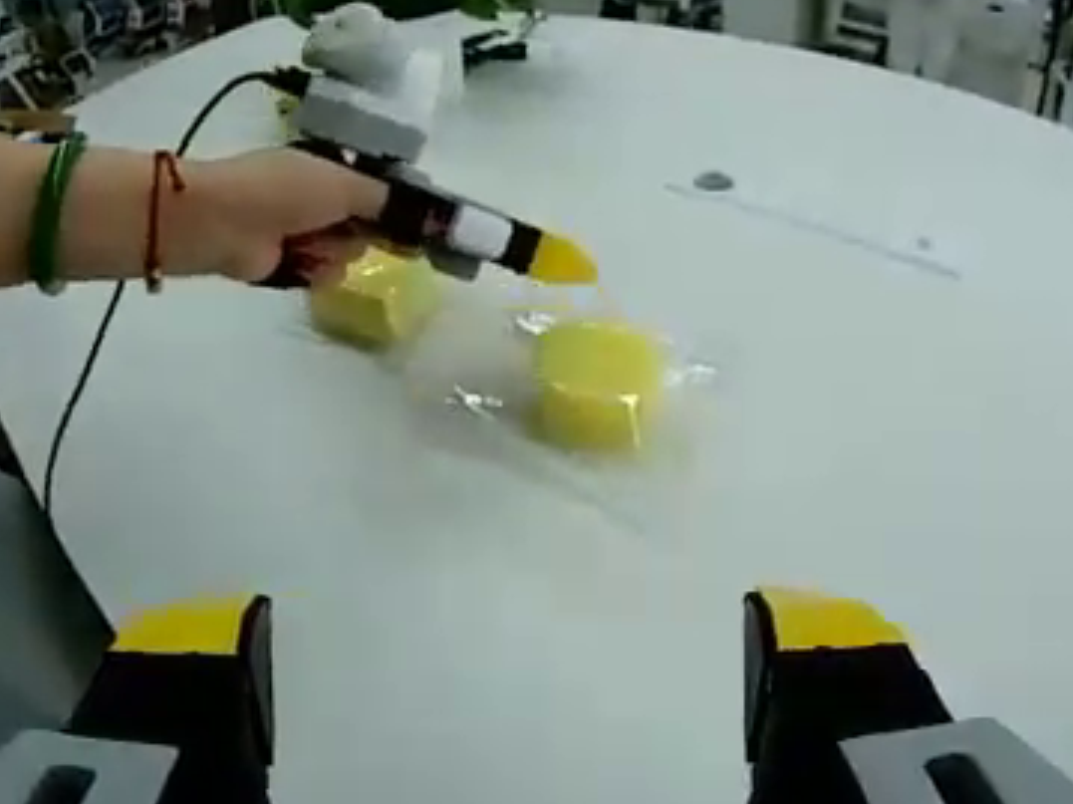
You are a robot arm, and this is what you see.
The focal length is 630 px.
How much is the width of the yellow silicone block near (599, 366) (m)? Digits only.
0.068

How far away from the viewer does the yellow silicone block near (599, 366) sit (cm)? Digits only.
35.4

